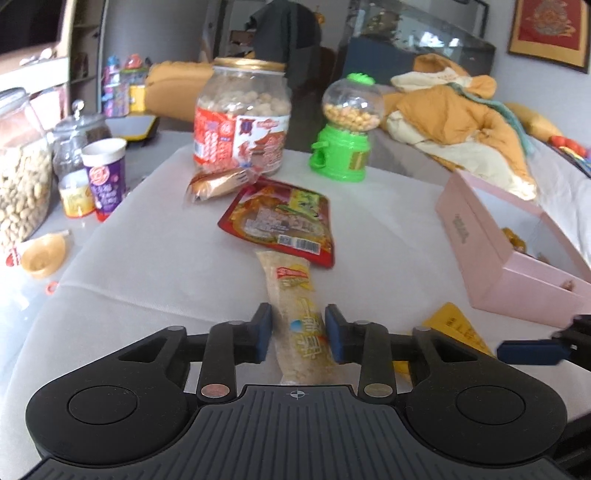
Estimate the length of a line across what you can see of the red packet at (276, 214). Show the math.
Real size ≈ 9.3 cm
Edge pixels: (234, 200), (331, 233)
Size in the image = √((331 - 234)² + (233 - 200)²) = 102 px
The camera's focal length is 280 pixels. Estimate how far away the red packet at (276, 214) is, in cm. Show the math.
Depth = focal length · real size / size in the image = 280 · 9.3 / 102 = 25.5 cm
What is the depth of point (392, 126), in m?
1.025
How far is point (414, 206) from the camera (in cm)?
35.3
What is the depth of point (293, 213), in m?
0.248
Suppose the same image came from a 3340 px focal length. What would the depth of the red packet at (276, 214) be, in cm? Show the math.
Depth = focal length · real size / size in the image = 3340 · 9.3 / 102 = 304.5 cm
